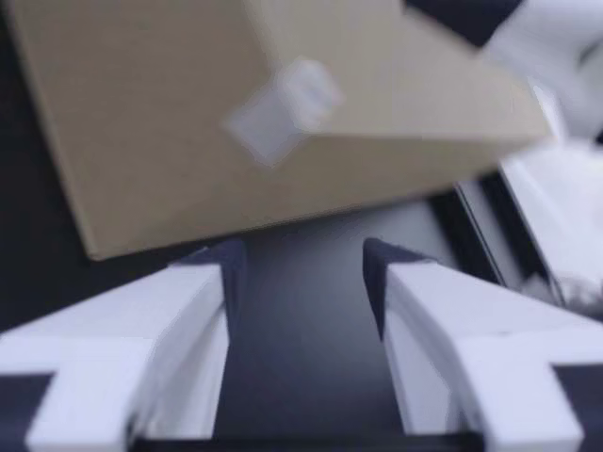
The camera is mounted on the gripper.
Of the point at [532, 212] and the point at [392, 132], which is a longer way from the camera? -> The farther one is the point at [532, 212].
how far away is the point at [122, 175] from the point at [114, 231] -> Straight line: 2.5 cm.
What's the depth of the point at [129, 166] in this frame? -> About 24.6 cm from the camera.
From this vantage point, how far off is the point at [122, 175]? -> Roughly 24.9 cm.
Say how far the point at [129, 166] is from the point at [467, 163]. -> 27.6 cm
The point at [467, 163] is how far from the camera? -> Approximately 44.7 cm.
